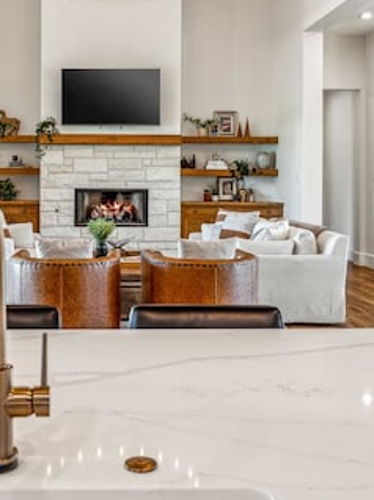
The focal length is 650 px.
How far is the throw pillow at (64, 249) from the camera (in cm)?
422.7
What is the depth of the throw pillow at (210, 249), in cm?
426.6
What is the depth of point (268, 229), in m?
5.518
